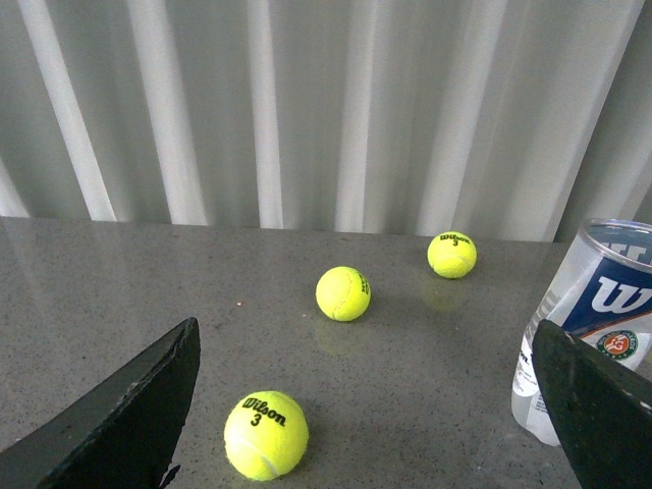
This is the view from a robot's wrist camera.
Estimate how far from the lens the can at (x=596, y=317) is.
30.7 centimetres
what is distance of pixel (x=327, y=245) to the camera
67.7 centimetres
Pixel (x=569, y=397) or pixel (x=354, y=250), farther from camera?
pixel (x=354, y=250)
Find the distance between pixel (x=446, y=441) and the camera.
37.5 centimetres
If you measured from the camera, would pixel (x=158, y=403) or pixel (x=241, y=214) be closer?
pixel (x=158, y=403)
How far away does pixel (x=97, y=179) sit from the point where this was shot?
66.4 centimetres
